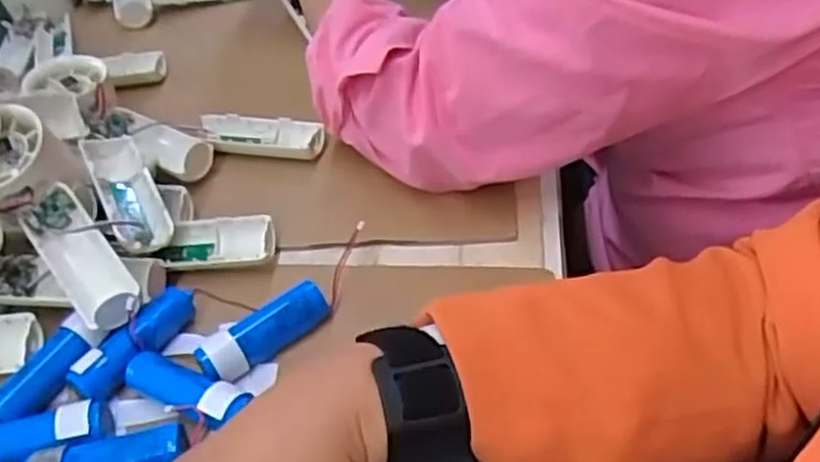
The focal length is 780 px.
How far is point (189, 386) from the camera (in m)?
0.378
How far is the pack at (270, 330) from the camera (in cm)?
41.4
